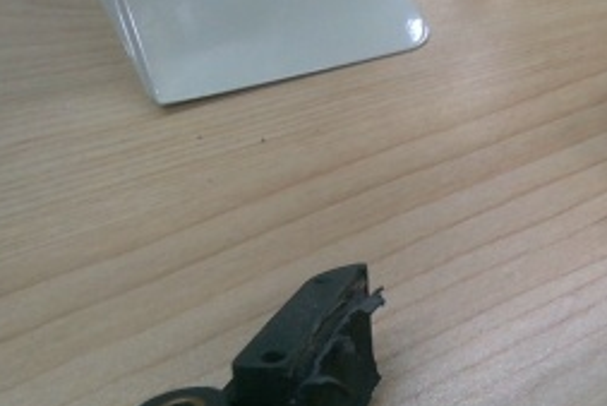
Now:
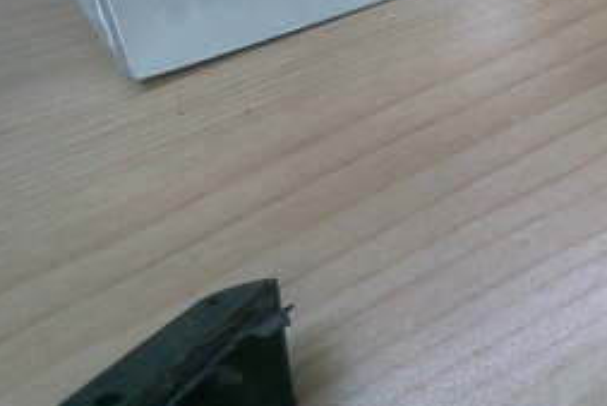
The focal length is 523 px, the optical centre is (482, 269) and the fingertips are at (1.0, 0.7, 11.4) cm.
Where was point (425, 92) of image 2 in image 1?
[426, 138]
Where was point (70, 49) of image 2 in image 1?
[93, 70]
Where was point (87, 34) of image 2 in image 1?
[110, 58]
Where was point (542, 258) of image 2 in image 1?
[525, 290]
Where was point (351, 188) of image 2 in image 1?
[357, 217]
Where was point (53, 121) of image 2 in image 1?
[75, 135]
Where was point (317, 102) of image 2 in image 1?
[328, 138]
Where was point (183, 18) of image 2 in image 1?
[206, 51]
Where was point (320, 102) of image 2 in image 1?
[330, 138]
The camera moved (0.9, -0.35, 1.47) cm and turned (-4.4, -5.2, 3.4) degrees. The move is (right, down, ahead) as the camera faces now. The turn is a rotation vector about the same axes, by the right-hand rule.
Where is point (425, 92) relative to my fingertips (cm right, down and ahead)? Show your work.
Same point in image 1: (426, 138)
Lens distortion: small
Without the rotation = (426, 138) rotated by (4.4, 5.2, -3.4) degrees = (464, 98)
Disparity in x = 464 − 425 = 39 px
Pixels from centre = 464 − 482 = -18 px
Depth = (focal length × move right − pixels from centre × move ahead) / disparity = (523 × 0.9 − (-18) × 1.47) / 39 = (470.7 − (-26.46)) / 39 = 497.16 / 39 = 12.7 cm
Right of the camera = (x − centre x) × depth / focal length = (425 − 482) × 12.7 / 523 = -1.4 cm
Down from the camera = (y − centre y) × depth / focal length = (92 − 269) × 12.7 / 523 = -4.3 cm
From the fingertips = (right, down, depth) − fingertips = (-1.4, -4.3, 12.7) − (1.0, 0.7, 11.4) = (-2.4, -5.0, 1.3) cm
Would the fingertips close on that exact spot? no
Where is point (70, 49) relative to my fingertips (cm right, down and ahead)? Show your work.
Same point in image 1: (93, 70)
Lens distortion: small
Without the rotation = (93, 70) rotated by (4.4, 5.2, -3.4) degrees = (141, 58)
Disparity in x = 141 − 70 = 71 px
Pixels from centre = 141 − 482 = -341 px
Depth = (focal length × move right − pixels from centre × move ahead) / disparity = (523 × 0.9 − (-341) × 1.47) / 71 = (470.7 − (-501.27)) / 71 = 971.97 / 71 = 13.7 cm
Right of the camera = (x − centre x) × depth / focal length = (70 − 482) × 13.7 / 523 = -10.8 cm
Down from the camera = (y − centre y) × depth / focal length = (49 − 269) × 13.7 / 523 = -5.8 cm
From the fingertips = (right, down, depth) − fingertips = (-10.8, -5.8, 13.7) − (1.0, 0.7, 11.4) = (-11.8, -6.5, 2.3) cm
Would the fingertips close on that exact spot? no
